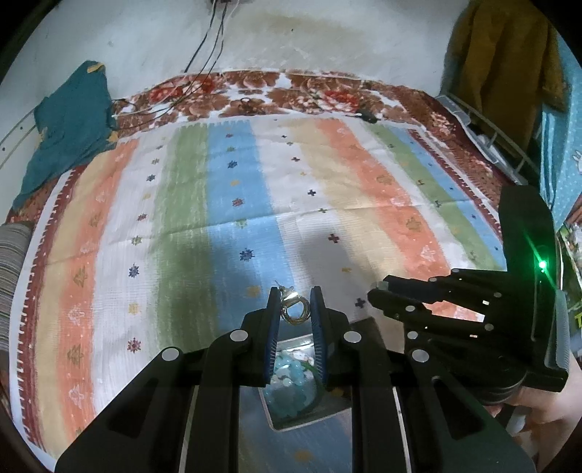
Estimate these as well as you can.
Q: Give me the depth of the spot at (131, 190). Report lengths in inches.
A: 14.8 inches or so.
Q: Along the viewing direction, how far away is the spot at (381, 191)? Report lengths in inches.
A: 18.2 inches.
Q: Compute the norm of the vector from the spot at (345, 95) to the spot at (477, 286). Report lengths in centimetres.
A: About 86.0 centimetres apart.
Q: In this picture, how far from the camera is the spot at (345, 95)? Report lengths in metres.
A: Close to 0.739 metres.
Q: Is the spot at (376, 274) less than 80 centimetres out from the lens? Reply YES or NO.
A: YES
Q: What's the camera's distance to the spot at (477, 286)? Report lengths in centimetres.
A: Somewhere near 13.6 centimetres.
